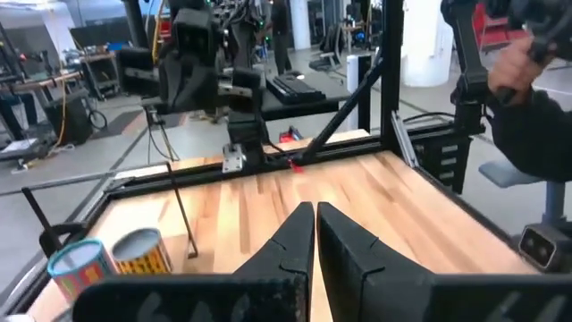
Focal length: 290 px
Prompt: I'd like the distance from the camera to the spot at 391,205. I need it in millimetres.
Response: 559 mm

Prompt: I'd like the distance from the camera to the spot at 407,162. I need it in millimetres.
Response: 699 mm

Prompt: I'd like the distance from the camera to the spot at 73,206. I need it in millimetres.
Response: 2373 mm

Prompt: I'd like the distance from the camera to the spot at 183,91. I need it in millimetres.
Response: 354 mm

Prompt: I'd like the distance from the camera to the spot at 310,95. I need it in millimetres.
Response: 1065 mm

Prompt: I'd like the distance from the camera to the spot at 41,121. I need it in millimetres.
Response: 3933 mm

